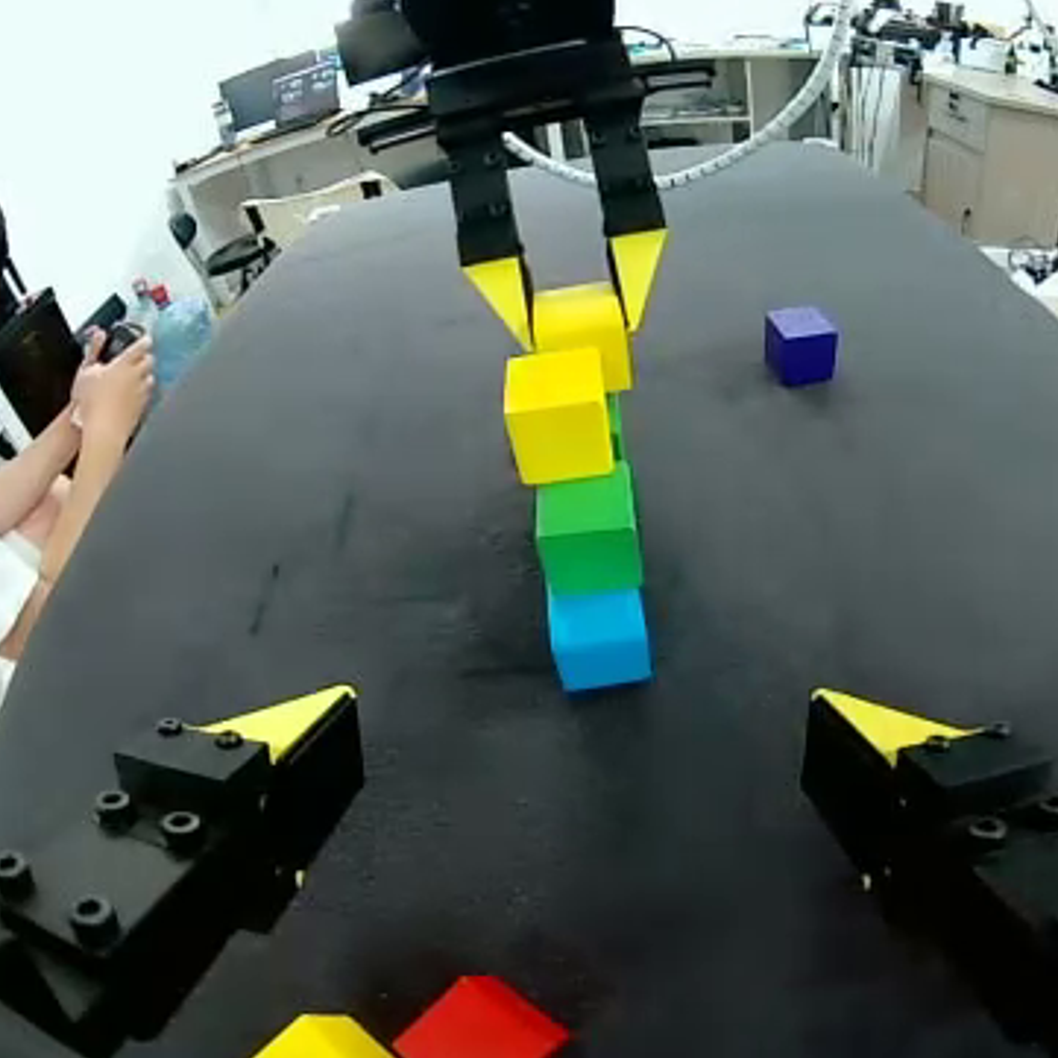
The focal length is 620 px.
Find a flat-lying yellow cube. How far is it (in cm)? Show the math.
Location: (555, 388)
Edges: (549, 354), (564, 479)
Size in the image = sqrt((564 - 549)^2 + (479 - 354)^2) = 126 px
Actual size ≈ 4.0 cm
Depth = focal length * actual size / size in the image = 620 * 4.0 / 126 = 19.7 cm
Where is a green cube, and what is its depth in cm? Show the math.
Location: (587, 534)
Edges: (581, 480), (594, 594)
Size in the image = sqrt((594 - 581)^2 + (594 - 480)^2) = 115 px
Actual size ≈ 3.7 cm
Depth = focal length * actual size / size in the image = 620 * 3.7 / 115 = 19.9 cm
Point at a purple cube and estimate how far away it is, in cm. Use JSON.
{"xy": [801, 341], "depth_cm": 29.7}
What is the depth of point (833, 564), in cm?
22.9
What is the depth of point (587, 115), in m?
0.201
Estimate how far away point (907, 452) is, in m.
0.267
